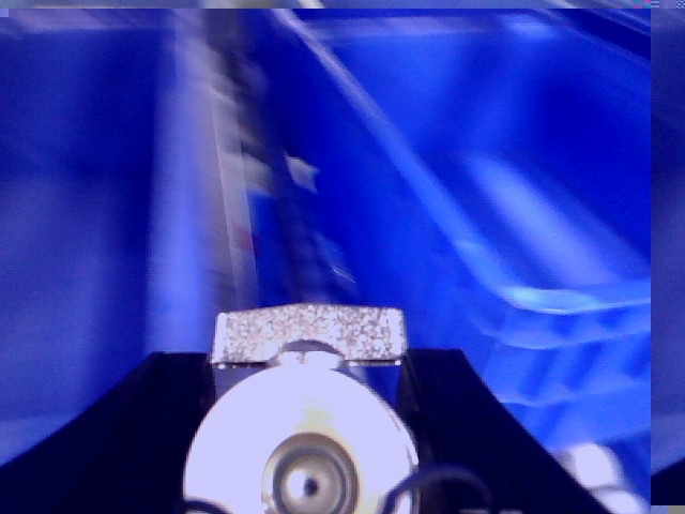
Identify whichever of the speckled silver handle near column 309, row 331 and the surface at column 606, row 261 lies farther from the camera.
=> The surface at column 606, row 261.
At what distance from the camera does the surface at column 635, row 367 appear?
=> Roughly 12.1 inches.
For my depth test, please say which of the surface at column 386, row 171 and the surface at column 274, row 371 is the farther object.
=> The surface at column 386, row 171.
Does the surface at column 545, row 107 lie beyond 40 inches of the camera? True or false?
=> False.
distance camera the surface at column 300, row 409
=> Roughly 3.7 inches.
